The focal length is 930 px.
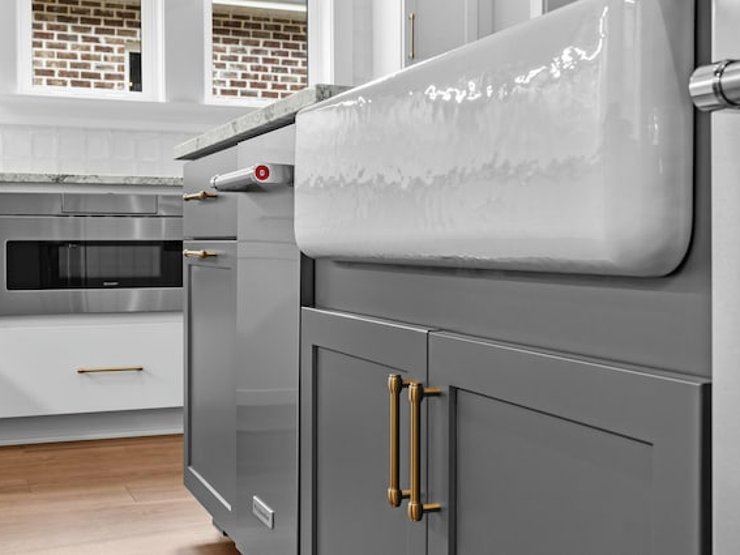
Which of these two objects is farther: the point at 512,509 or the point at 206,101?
the point at 206,101

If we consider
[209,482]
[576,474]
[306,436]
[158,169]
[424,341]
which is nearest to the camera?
[576,474]

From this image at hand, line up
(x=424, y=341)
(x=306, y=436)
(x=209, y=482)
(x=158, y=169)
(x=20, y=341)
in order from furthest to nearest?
(x=158, y=169), (x=20, y=341), (x=209, y=482), (x=306, y=436), (x=424, y=341)

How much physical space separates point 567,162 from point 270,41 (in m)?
3.99

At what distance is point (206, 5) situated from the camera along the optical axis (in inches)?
170

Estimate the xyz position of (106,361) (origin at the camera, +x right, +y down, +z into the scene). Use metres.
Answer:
(-0.94, 0.30, 3.33)

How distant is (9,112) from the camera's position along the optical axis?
155 inches

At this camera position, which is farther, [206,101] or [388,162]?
[206,101]

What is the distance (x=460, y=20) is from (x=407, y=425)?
299 cm

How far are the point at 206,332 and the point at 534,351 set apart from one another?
1273 millimetres

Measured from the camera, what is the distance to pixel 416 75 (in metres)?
1.02

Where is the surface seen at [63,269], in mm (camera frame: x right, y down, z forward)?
(-1091, -28, 3308)

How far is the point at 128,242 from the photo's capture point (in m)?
3.40

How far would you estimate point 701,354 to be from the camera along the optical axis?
69cm

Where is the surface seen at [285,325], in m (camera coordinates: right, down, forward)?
(-0.14, 0.08, 1.52)

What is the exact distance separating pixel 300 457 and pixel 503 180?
729 millimetres

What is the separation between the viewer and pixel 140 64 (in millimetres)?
4272

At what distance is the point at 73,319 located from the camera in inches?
131

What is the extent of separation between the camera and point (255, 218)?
165 centimetres

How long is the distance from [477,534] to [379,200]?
40 centimetres

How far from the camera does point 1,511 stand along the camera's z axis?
2443 mm

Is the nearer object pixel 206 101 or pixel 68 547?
pixel 68 547

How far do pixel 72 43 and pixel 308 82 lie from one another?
3.67 ft
